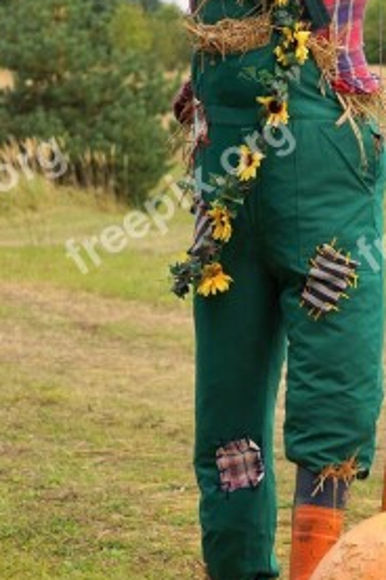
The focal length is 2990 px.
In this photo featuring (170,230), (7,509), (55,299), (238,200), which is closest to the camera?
(238,200)

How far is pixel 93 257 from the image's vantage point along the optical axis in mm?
24521

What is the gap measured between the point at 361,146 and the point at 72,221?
71.1 ft

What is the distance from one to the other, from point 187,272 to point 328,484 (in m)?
0.61

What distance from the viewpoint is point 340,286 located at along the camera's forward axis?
700cm

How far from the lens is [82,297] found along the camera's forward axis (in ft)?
70.5

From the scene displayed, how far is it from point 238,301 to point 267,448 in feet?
1.49

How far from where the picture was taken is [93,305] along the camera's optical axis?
20.9 metres

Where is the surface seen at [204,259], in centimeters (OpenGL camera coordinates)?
(3, 7, -714)

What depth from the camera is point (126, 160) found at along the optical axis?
103 ft

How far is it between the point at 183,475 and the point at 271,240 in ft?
17.4

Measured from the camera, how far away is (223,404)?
733cm

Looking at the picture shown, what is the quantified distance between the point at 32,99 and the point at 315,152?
2453cm

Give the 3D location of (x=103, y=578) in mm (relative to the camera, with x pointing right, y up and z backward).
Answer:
(-286, -927, -9634)

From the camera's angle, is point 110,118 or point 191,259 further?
point 110,118

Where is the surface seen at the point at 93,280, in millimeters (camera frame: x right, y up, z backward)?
(-754, 72, -22684)

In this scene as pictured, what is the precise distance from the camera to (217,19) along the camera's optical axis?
723cm

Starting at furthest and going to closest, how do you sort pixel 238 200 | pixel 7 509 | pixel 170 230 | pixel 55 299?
pixel 170 230 > pixel 55 299 > pixel 7 509 > pixel 238 200

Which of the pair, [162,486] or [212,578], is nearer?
[212,578]

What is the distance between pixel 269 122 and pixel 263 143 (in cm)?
6

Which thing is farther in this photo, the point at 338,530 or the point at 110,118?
the point at 110,118

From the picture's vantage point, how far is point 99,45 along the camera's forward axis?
1263 inches

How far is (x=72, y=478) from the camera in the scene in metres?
12.2
